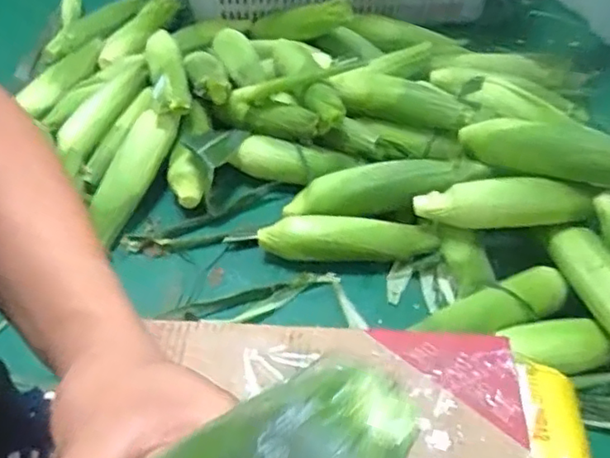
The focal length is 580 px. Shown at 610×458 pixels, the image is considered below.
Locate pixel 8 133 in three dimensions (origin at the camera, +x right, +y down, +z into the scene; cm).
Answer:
(-17.6, -5.7, 34.4)

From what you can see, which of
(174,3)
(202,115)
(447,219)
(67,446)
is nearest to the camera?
(67,446)

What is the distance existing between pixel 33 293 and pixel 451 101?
1.940 ft

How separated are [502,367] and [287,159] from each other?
450 mm

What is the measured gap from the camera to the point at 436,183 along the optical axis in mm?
702

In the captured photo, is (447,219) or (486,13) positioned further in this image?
(486,13)

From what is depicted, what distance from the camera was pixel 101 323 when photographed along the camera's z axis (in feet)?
0.926

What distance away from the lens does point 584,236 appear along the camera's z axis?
645mm

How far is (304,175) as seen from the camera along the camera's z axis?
0.789 metres

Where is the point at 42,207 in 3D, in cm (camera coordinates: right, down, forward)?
(-14.6, -1.2, 32.3)

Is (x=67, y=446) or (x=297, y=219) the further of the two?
(x=297, y=219)

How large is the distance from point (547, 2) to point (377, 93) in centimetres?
57.7

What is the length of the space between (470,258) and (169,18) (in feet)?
2.336

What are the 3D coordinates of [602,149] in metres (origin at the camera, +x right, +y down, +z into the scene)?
(0.314, -0.084, 0.612)

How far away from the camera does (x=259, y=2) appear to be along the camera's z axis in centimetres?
99.7

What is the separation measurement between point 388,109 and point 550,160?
227 millimetres

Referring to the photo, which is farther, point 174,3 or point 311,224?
point 174,3

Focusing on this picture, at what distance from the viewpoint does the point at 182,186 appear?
75.9cm

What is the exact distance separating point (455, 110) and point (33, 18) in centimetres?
145.3

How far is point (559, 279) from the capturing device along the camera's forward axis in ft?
2.125

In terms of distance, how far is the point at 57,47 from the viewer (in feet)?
3.179

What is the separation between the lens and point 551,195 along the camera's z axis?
2.089ft

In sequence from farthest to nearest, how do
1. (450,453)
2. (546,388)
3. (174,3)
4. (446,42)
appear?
(174,3) → (446,42) → (546,388) → (450,453)
